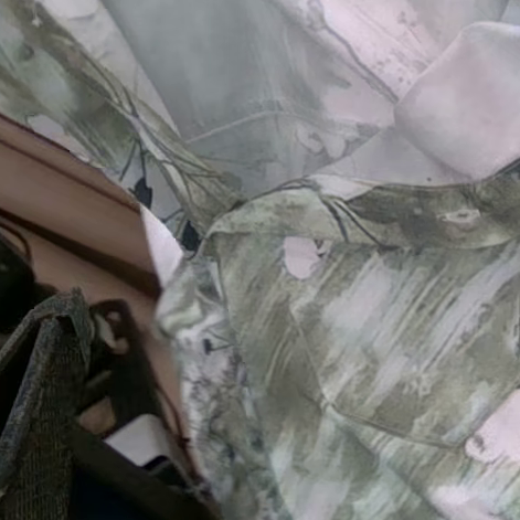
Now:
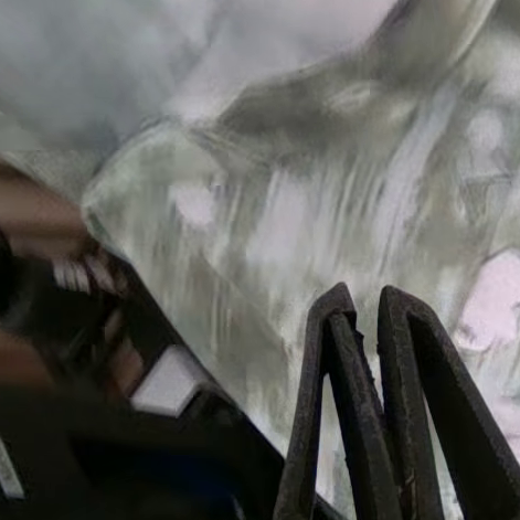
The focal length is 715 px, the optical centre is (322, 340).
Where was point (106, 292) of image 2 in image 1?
[107, 348]
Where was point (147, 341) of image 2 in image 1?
[125, 405]
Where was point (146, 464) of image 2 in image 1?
[85, 487]
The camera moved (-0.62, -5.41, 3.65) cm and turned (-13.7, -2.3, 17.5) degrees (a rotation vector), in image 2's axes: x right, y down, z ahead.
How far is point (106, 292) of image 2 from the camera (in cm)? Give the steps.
Match in image 1: (107, 348)
Lens distortion: small
Without the rotation = (107, 348) rotated by (13.7, 2.3, -17.5) degrees = (121, 239)
Shift in y = 239 - 292 = -53 px
Pixels from centre = 239 - 340 = -101 px
Depth = (focal length * move down - pixels from centre * move ahead) / shift = (715 * (-5.41) - (-101) * 3.65) / (-53) = (-3868.15 - (-368.65)) / (-53) = -3499.5 / (-53) = 66.0 cm
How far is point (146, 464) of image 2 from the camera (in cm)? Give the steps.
Match in image 1: (85, 487)
Lens distortion: small
Without the rotation = (85, 487) rotated by (13.7, 2.3, -17.5) degrees = (150, 373)
Shift in y = 373 - 464 = -91 px
Pixels from centre = 373 - 340 = 33 px
Depth = (focal length * move down - pixels from centre * move ahead) / shift = (715 * (-5.41) - 33 * 3.65) / (-91) = (-3868.15 - 120.45) / (-91) = -3988.6 / (-91) = 43.8 cm
